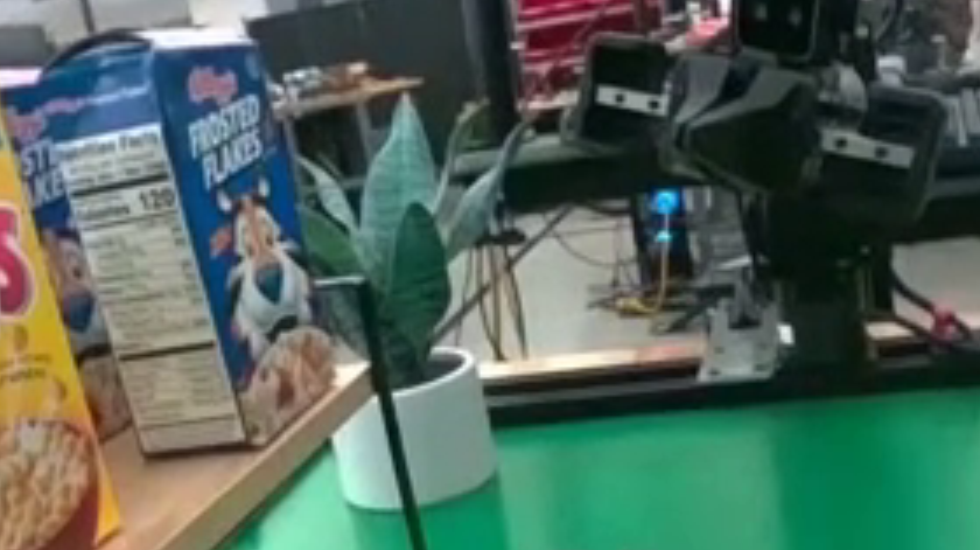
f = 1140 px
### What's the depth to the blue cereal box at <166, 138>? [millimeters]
319 mm

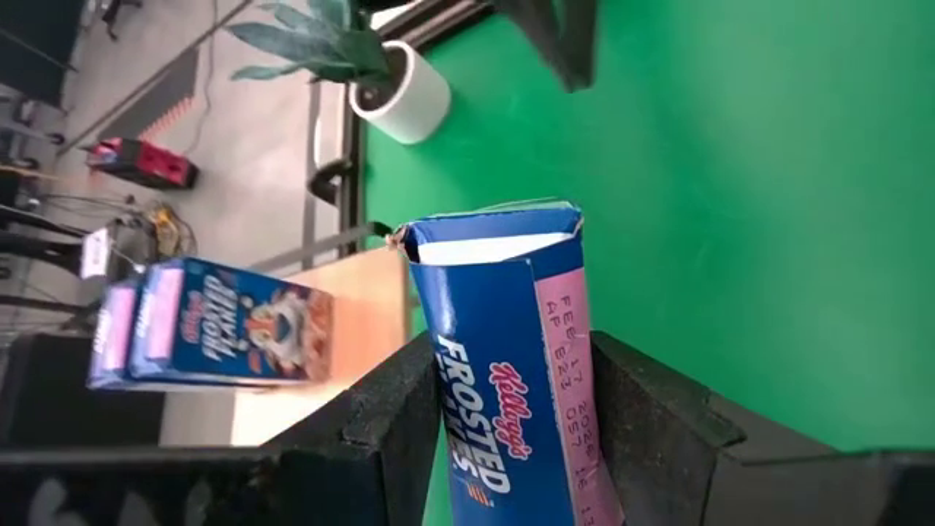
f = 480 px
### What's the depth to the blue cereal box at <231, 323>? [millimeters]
310 mm

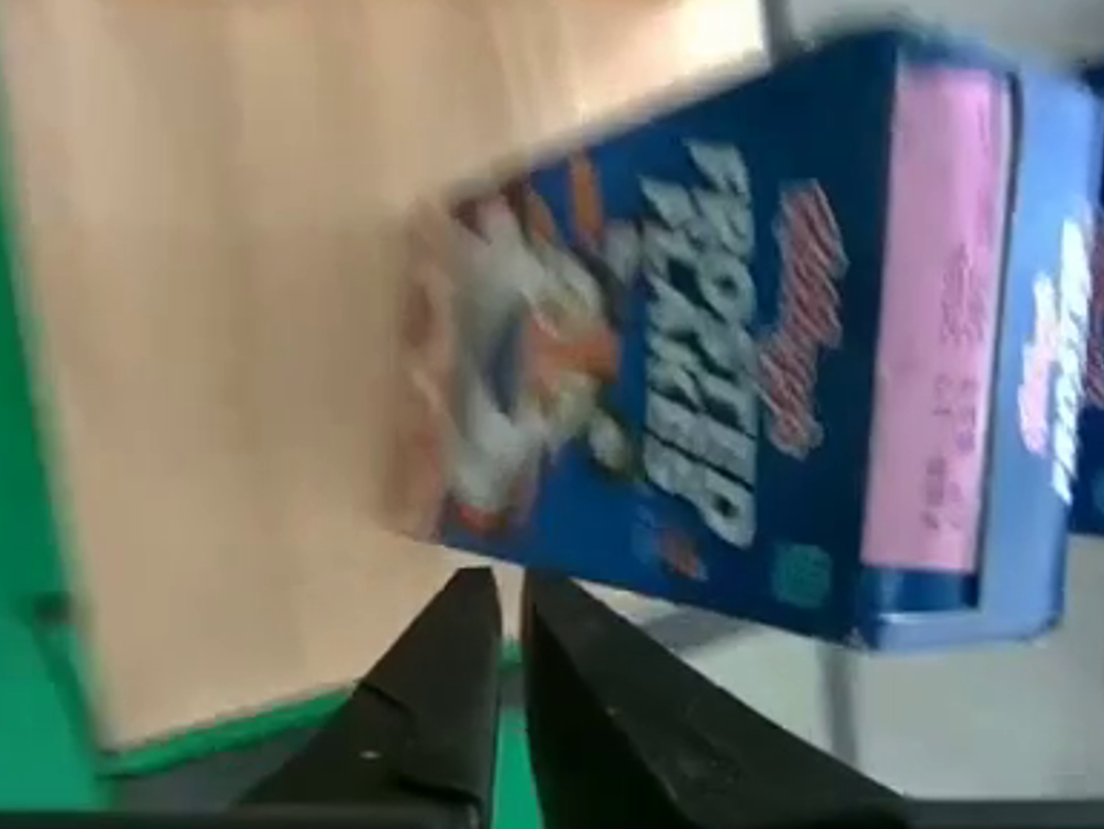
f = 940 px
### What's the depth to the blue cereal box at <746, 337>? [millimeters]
120 mm

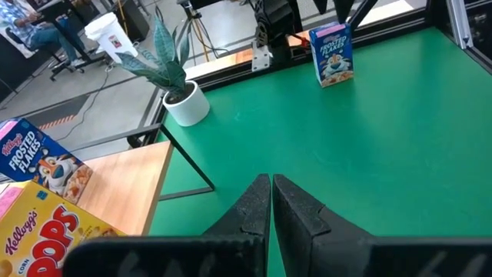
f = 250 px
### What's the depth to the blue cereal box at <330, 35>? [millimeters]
482 mm

